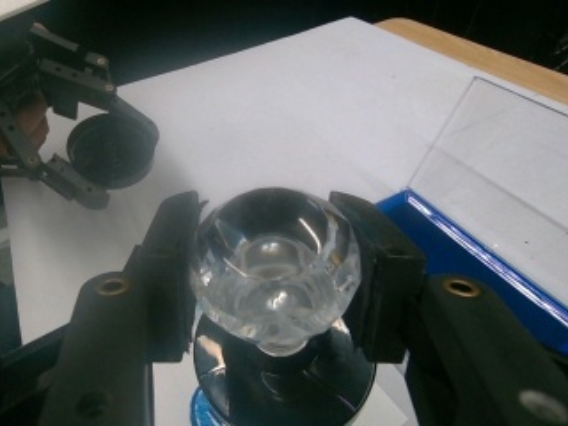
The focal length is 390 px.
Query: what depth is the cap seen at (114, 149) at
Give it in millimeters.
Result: Around 249 millimeters
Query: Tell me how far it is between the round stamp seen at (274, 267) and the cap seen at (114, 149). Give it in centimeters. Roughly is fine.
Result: Around 20 centimeters
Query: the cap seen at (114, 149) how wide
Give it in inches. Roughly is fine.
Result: Around 2 inches
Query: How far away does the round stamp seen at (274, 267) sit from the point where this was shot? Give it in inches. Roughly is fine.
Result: Around 3 inches
